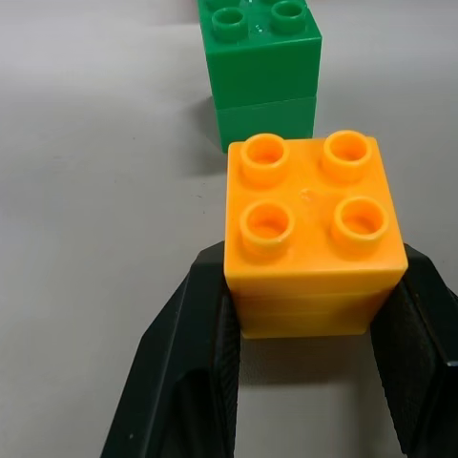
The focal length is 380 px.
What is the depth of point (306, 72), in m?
0.10
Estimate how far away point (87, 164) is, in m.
0.12
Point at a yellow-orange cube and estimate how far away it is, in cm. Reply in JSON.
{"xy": [311, 234], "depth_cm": 7.0}
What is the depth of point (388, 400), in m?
0.08
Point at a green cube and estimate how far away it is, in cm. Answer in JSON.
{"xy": [261, 67], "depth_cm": 9.8}
